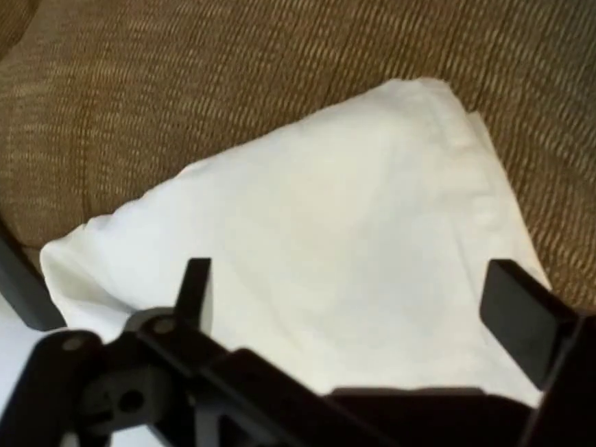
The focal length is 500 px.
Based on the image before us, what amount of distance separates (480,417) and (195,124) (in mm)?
242

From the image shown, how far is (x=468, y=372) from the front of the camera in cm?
22.8

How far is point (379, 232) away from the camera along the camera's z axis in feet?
0.79

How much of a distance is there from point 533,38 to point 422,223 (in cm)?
13.0

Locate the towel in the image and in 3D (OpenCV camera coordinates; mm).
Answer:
(322, 230), at (12, 3, 253)

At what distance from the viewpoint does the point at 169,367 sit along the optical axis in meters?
0.10

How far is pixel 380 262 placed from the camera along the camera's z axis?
0.796 feet

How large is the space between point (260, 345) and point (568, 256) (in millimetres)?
161

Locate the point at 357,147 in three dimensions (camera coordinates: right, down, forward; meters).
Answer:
(0.028, -0.036, 0.243)

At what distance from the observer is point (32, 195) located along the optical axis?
0.36 metres

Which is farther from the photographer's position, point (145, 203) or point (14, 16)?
point (14, 16)

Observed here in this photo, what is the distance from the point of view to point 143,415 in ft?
0.37

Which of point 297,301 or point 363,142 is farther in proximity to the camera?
point 297,301

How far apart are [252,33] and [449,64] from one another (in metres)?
0.11

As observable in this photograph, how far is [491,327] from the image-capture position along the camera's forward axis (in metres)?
0.16

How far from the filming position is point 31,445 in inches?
3.01

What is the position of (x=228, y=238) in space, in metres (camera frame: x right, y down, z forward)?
(-0.038, 0.008, 0.270)

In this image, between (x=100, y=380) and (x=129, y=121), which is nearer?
(x=100, y=380)
